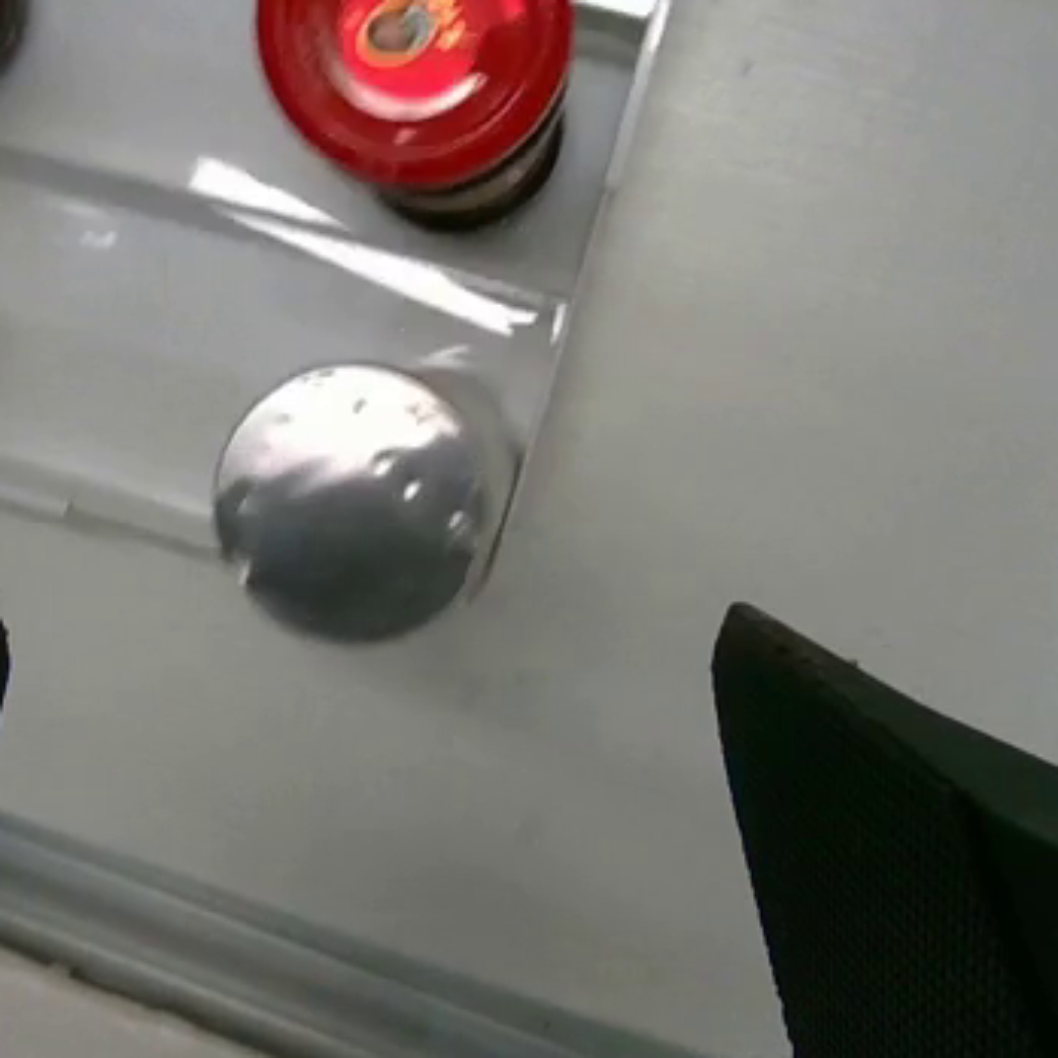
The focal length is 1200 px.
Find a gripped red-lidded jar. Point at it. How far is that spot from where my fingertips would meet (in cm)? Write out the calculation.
Where the fingertips would meet: pixel (354, 625), depth ≈ 14.9 cm
Gripped red-lidded jar: pixel (414, 4), depth ≈ 23.9 cm
Forward = object depth - fingertip depth = 23.9 - 14.9 = 9.0 cm
Right of the fingertips ≈ 0.8 cm
Down from the fingertips ≈ -11.5 cm
Total distance = sqrt(forward^2 + right^2 + down^2) = sqrt(9.0^2 + 0.8^2 + (-11.5)^2) = 14.6 cm
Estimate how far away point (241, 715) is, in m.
0.412
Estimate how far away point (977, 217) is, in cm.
36.2
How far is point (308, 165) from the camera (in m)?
0.382
